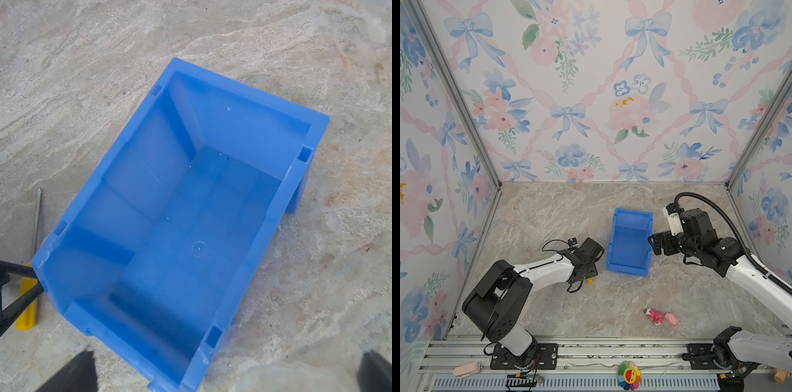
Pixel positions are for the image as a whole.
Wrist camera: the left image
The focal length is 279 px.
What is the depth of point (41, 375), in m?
0.29
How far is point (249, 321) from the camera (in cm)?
28.0
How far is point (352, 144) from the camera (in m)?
0.32
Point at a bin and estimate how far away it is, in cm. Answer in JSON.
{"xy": [132, 166], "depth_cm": 25.3}
